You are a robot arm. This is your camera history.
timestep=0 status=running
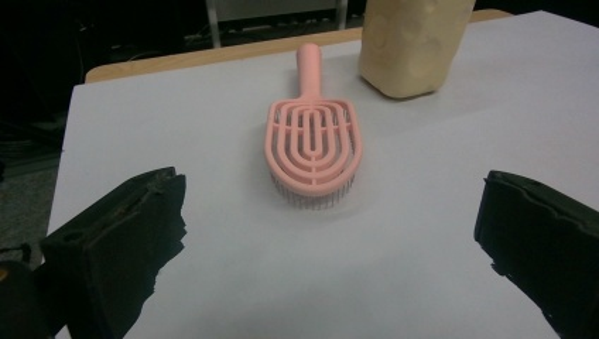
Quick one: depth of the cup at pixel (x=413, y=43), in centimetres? 29.1
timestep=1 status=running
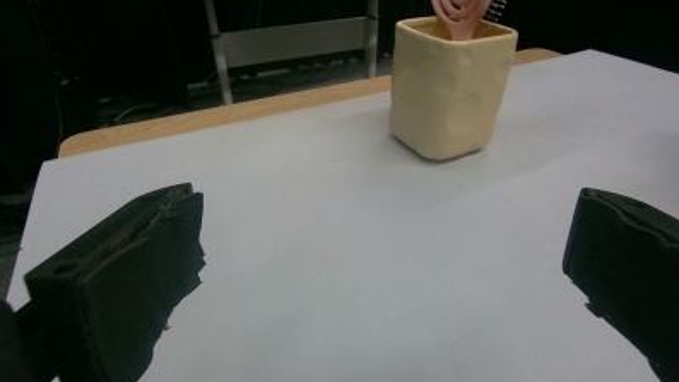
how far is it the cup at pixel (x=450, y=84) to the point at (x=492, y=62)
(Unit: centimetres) 4.1
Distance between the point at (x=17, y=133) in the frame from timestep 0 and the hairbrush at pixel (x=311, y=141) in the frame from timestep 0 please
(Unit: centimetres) 130.0
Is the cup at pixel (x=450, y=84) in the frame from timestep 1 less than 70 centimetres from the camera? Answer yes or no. Yes.
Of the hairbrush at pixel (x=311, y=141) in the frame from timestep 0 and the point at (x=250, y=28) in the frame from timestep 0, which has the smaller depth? hairbrush at pixel (x=311, y=141) in the frame from timestep 0
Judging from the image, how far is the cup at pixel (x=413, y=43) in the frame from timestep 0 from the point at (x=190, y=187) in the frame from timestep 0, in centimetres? 24.2
